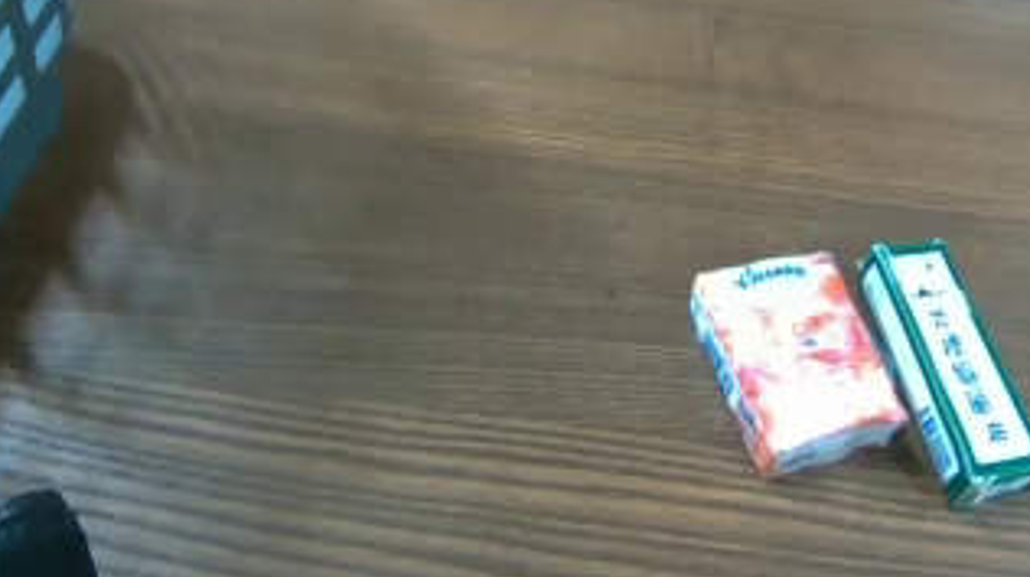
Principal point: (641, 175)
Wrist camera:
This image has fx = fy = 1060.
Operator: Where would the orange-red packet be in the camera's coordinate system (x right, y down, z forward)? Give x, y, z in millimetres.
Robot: (49, 49, 370)
